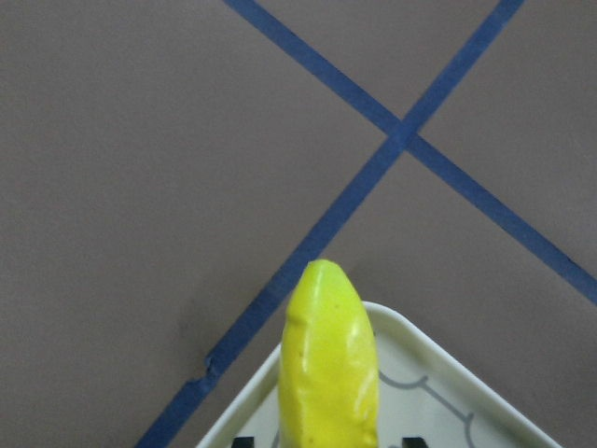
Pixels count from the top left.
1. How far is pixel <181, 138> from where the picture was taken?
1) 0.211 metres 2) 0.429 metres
1
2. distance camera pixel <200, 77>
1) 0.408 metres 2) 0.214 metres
2
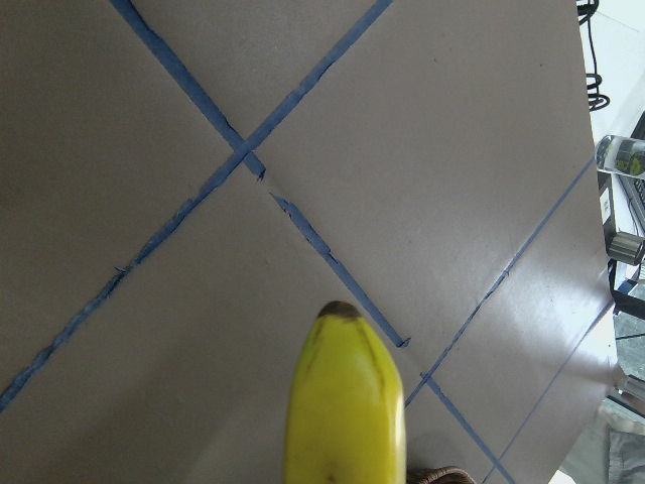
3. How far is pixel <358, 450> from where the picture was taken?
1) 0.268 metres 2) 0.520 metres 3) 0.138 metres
3
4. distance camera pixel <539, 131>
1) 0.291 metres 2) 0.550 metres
2
